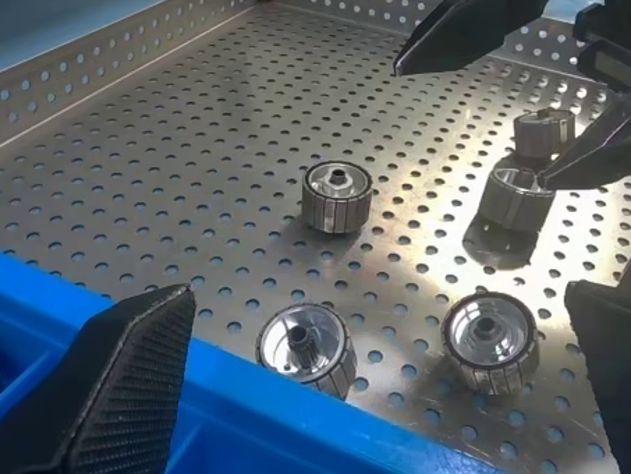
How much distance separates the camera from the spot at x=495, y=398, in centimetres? I'd estimate 21.3 centimetres.
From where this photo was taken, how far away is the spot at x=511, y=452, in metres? Approximately 0.195 metres.
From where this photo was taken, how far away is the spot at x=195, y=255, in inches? It's 10.7 inches away.
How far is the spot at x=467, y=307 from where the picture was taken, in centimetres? Maybe 21.8 centimetres.
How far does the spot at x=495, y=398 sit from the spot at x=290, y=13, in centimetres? My estimate is 43.2 centimetres.
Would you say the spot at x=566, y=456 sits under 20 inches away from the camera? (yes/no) yes
